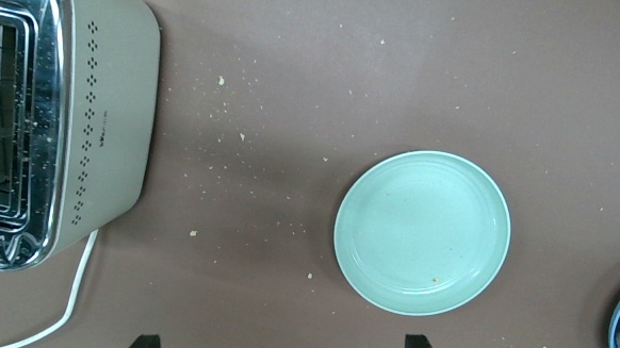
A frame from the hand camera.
If you swept your gaze across the photo from one side edge to the other, which edge, left or right, should you start from to reach the toaster as late as possible?
=> right
Would packing the toaster away shrink the tally of items right of the gripper in the camera's view?
=> no
